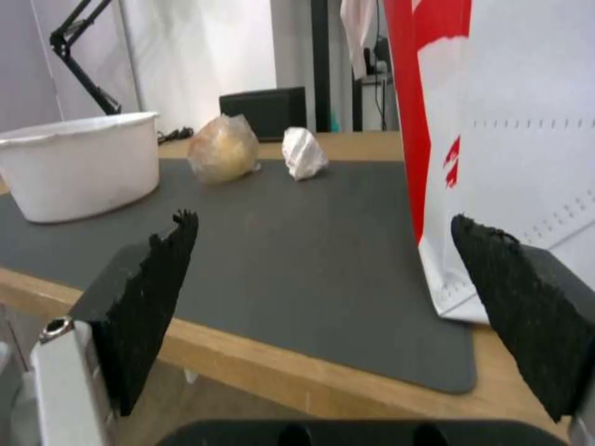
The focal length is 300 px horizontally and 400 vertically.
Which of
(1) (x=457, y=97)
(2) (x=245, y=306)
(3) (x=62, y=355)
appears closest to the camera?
(3) (x=62, y=355)

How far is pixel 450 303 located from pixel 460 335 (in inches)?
0.62

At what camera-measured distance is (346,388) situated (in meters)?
0.17

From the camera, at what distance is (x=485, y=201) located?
0.17 m

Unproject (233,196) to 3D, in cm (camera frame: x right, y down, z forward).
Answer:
(-9.3, -2.8, 43.0)

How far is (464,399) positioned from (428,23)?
6.49 inches

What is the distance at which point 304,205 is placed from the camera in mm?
380

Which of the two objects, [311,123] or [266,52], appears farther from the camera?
[311,123]

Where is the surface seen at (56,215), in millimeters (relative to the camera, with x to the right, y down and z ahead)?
(-326, -6, 400)

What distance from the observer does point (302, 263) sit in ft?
0.89

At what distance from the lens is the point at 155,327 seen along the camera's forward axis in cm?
8.8

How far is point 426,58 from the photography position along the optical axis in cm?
18.8

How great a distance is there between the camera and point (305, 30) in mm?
996

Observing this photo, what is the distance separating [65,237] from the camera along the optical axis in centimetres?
36.2

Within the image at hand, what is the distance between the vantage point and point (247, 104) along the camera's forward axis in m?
0.77

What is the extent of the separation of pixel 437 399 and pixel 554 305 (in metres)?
0.10

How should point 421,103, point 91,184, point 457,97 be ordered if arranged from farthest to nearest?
point 91,184 → point 421,103 → point 457,97

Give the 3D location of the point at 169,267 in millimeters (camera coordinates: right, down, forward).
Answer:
(-42, 11, 97)

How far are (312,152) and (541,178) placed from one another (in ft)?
1.07

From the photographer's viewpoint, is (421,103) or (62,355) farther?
(421,103)

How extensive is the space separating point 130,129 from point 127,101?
758 mm

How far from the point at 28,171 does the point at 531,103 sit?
0.51 meters

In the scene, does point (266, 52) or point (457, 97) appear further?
point (266, 52)
